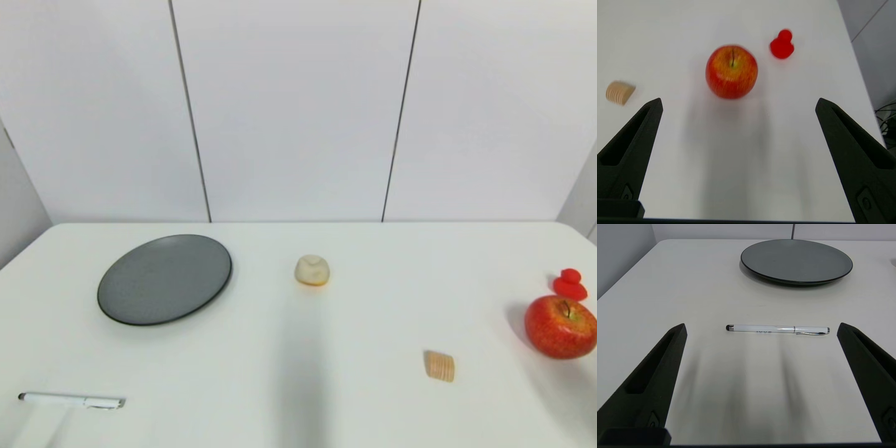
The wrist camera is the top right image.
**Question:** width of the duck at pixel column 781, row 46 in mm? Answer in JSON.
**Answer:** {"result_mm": 47}

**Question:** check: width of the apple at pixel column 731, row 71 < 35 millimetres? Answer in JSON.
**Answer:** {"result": false}

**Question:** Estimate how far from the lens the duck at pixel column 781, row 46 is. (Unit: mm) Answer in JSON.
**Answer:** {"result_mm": 370}

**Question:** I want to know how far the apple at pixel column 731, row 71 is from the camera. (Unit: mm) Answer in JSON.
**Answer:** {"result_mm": 283}

